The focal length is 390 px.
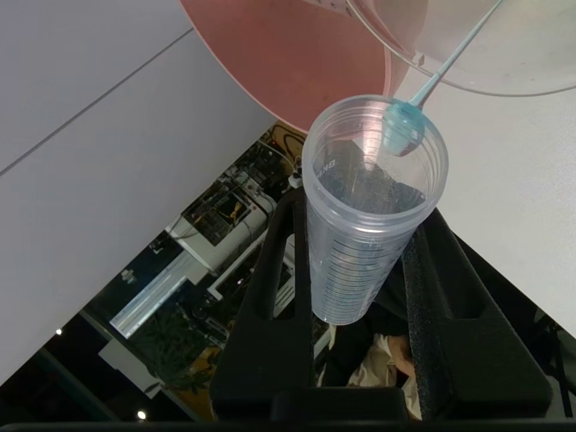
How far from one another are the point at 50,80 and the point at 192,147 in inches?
11.10

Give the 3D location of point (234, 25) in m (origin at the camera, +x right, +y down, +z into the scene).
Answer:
(-0.033, -0.118, 0.241)

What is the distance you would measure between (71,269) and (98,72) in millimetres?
330

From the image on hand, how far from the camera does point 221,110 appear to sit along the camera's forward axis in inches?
22.36

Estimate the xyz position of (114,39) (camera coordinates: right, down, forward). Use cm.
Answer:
(-13.8, -14.2, 32.2)

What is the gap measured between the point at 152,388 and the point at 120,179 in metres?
2.870

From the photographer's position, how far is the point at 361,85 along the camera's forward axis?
22.7cm

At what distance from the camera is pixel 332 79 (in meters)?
0.240

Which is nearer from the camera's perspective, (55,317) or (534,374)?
(534,374)

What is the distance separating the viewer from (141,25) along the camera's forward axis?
1.088 feet

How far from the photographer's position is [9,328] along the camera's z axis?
1.775ft

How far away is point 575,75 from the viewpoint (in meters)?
0.070

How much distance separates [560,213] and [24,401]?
3540mm

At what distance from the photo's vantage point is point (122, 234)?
60.8 centimetres

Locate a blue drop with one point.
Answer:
[402,125]

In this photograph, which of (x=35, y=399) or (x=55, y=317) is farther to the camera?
(x=35, y=399)

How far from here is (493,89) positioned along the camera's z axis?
8.4 cm

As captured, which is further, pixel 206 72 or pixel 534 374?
pixel 206 72
